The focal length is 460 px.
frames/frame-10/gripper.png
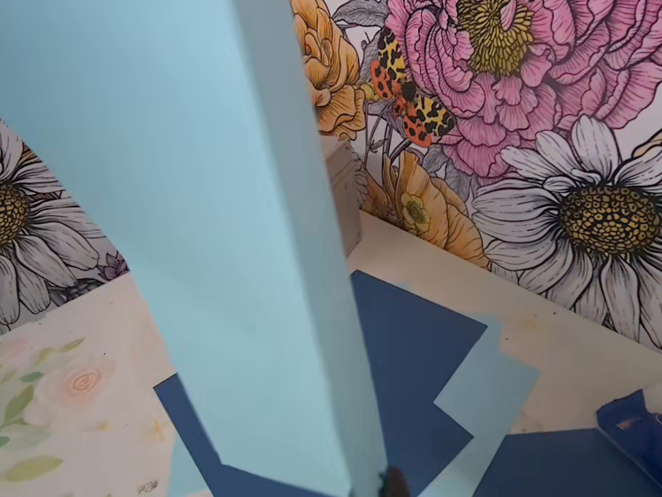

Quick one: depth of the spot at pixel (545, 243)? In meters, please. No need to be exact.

0.54

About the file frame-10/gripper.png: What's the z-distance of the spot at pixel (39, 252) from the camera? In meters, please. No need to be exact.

0.74

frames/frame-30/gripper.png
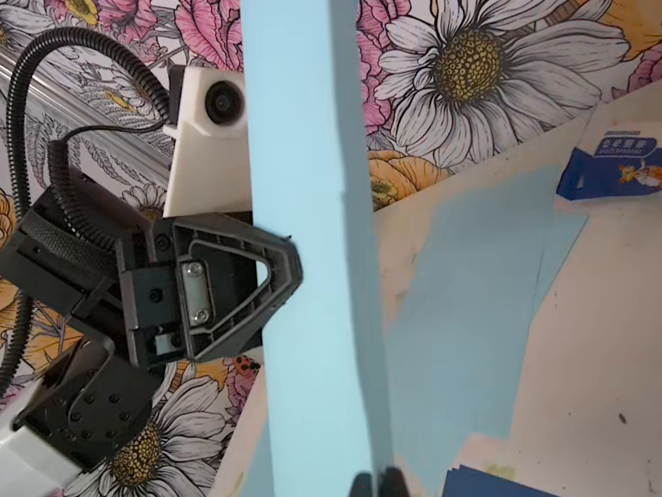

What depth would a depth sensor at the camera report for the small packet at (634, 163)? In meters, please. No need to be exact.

0.38

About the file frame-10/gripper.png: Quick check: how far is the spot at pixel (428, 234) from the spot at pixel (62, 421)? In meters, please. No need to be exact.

0.51

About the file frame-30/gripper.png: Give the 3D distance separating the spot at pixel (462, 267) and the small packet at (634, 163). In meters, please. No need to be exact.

0.23

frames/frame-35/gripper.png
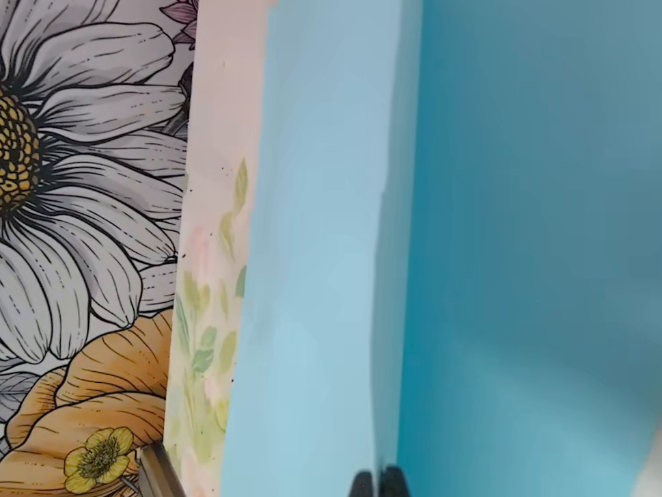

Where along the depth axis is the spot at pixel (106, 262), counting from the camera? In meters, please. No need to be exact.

0.43

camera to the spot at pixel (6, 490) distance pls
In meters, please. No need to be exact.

0.44

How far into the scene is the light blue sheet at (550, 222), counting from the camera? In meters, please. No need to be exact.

0.12

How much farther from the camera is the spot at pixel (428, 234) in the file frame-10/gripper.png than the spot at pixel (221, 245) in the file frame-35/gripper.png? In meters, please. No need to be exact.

0.39

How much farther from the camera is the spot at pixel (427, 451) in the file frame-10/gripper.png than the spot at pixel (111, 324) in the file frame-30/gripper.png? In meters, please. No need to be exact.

0.13

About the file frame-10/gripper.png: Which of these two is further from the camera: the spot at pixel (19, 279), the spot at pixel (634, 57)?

spot at pixel (19, 279)

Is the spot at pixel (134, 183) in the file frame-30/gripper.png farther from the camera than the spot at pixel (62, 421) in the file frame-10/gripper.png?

Yep.

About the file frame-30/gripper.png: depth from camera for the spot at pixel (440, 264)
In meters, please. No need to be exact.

0.61

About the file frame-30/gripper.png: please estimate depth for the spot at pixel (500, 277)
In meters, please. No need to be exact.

0.50

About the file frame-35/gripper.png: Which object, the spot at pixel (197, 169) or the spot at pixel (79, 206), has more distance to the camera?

spot at pixel (79, 206)

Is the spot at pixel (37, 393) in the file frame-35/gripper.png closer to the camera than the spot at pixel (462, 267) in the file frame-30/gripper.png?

Yep.

